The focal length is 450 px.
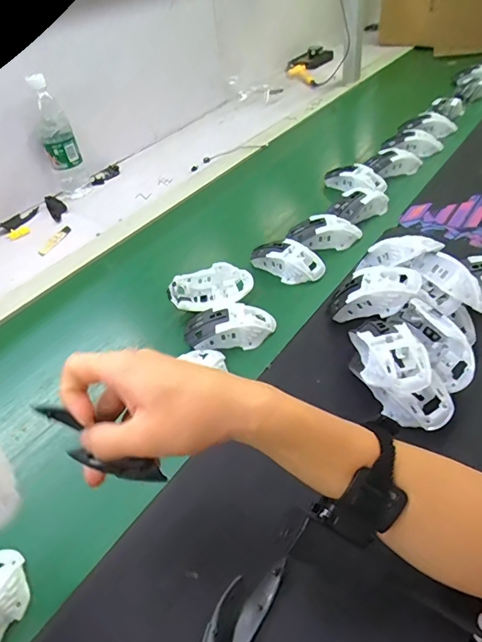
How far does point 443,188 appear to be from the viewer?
0.906 m

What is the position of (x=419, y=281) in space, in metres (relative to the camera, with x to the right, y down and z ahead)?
(0.206, -0.046, 0.513)

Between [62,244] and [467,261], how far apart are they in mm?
654

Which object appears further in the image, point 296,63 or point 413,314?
point 296,63

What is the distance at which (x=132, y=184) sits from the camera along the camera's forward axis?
0.959 metres

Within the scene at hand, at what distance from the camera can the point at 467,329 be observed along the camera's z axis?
20.22 inches

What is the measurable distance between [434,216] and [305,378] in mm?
409

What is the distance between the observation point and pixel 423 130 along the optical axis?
2.933 ft

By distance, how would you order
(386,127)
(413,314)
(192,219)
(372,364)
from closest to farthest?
(372,364) → (413,314) → (386,127) → (192,219)

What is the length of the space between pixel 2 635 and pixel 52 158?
79.2 centimetres

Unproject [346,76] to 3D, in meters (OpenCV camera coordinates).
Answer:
(0.295, -0.681, 1.237)

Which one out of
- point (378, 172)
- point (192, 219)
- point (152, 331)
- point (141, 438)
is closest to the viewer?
point (141, 438)

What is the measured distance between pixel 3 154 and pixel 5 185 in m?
0.059

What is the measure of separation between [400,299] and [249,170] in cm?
114.9

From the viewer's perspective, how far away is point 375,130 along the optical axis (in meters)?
1.359

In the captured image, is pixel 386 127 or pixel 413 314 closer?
pixel 413 314

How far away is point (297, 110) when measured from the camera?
1099 mm

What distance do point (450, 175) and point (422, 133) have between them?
99 millimetres

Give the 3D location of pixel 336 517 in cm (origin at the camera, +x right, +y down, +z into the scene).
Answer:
(6.6, 13.6, 30.7)

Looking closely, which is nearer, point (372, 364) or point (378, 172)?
point (372, 364)

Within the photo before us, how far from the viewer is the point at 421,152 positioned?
2.851 feet

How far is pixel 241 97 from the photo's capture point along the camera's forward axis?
124.3cm

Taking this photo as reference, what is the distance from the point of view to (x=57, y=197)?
928 millimetres
